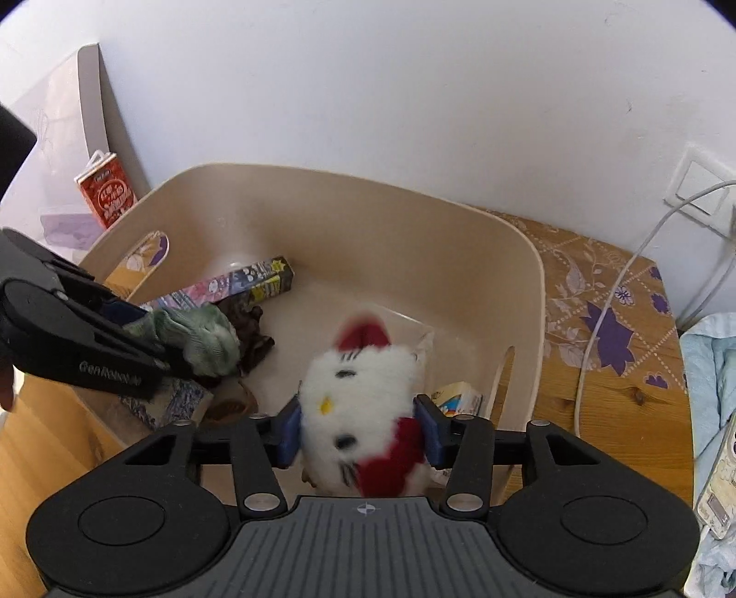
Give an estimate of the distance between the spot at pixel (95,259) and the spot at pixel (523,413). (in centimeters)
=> ~29.2 cm.
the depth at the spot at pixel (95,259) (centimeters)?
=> ~19.9 cm.
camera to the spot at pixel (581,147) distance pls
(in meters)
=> ~0.274 m.
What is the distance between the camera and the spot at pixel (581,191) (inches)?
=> ~12.4 in.
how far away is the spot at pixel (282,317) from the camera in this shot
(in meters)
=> ~0.289 m.
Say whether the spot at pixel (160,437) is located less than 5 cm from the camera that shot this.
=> Nope.
